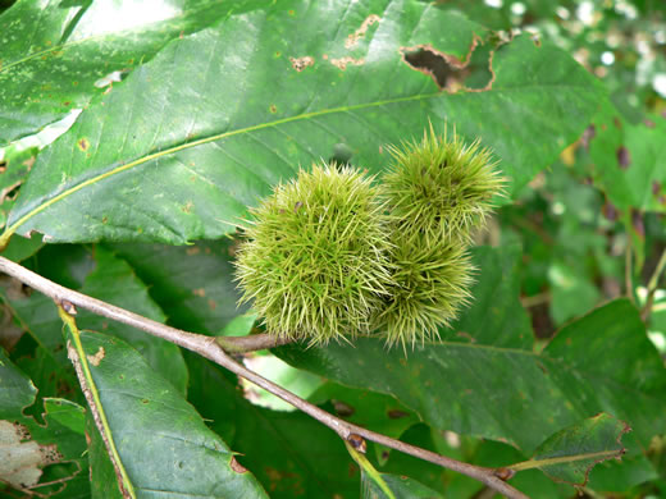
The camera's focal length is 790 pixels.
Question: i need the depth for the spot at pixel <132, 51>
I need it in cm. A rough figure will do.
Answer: approximately 23cm

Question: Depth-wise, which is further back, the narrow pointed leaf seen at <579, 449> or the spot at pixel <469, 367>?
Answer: the spot at pixel <469, 367>

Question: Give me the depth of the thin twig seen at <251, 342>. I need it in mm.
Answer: approximately 197mm

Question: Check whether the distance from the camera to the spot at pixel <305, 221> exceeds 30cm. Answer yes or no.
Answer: no

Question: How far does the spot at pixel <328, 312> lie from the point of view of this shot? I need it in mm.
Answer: approximately 185mm

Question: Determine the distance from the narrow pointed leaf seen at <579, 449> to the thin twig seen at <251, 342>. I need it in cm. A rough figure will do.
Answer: approximately 8cm

